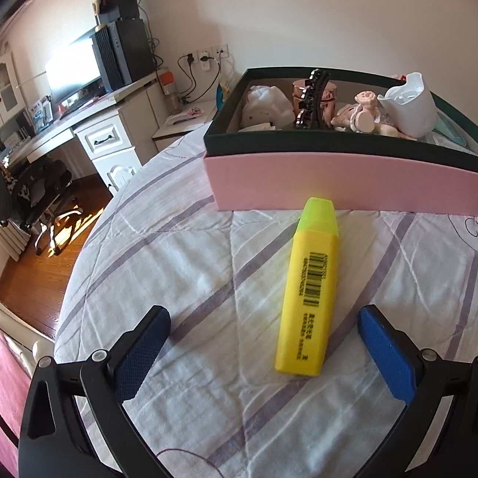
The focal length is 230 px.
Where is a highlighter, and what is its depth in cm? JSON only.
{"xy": [309, 291], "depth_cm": 10.4}
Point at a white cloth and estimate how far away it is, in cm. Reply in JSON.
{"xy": [193, 279], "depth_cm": 12.6}
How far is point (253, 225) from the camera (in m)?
0.15
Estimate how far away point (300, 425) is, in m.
0.07
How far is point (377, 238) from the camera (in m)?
0.14
